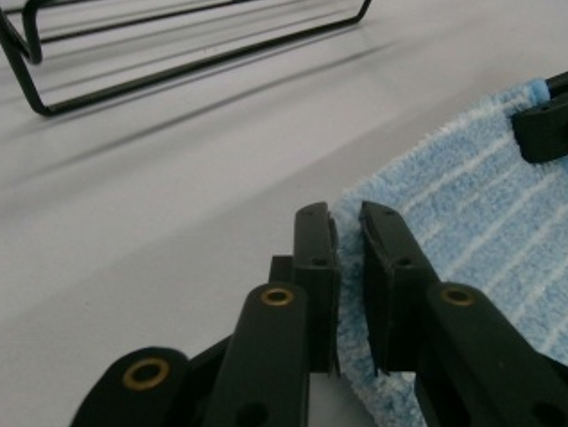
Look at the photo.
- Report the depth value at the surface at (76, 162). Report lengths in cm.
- Somewhere near 15.4 centimetres.
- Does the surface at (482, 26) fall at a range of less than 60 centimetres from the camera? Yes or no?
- yes
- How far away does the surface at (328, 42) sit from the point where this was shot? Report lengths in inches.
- The surface at (328, 42) sits about 9.3 inches away.
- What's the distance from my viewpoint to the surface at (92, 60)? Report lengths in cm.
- The surface at (92, 60) sits about 18.4 centimetres away.
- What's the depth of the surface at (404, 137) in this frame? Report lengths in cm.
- The surface at (404, 137) sits about 20.5 centimetres away.
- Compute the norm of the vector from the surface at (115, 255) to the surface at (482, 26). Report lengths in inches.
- roughly 12.3 inches
